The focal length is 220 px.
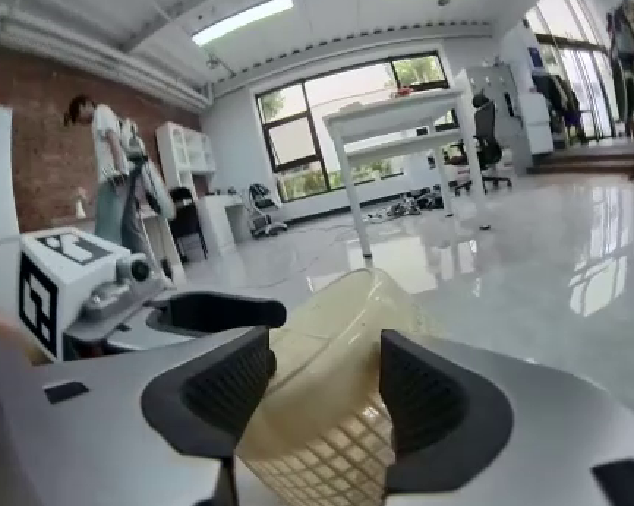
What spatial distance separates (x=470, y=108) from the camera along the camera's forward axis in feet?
8.515

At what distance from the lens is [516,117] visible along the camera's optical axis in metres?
2.382

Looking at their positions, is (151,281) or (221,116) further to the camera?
(221,116)

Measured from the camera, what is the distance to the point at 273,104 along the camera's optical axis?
3621mm

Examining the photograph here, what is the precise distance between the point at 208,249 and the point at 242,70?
3.189 metres

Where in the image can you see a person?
[101,173]

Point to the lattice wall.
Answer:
(330, 457)

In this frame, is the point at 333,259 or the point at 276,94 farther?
the point at 276,94

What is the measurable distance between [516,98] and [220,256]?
5056mm

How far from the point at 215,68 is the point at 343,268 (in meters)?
3.942

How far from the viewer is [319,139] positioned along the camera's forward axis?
3711 mm

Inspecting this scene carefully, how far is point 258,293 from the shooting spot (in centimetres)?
113.6

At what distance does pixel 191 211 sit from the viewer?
2.570m

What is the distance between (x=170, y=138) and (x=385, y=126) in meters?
2.861

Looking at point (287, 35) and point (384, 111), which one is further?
point (287, 35)

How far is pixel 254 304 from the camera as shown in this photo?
0.591 feet

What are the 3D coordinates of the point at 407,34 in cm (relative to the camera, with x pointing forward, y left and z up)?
(251.4, -153.6, 366.8)

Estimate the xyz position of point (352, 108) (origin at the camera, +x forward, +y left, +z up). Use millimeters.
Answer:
(982, -178, 736)

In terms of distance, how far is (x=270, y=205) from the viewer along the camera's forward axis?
10.397 feet
